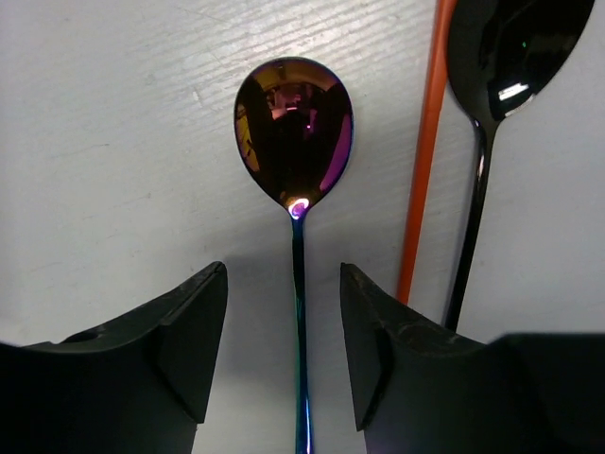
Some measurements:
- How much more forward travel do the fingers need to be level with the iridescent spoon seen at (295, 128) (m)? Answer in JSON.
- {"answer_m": 0.019}
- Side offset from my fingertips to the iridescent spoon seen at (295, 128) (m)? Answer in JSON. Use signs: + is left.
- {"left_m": -0.005}
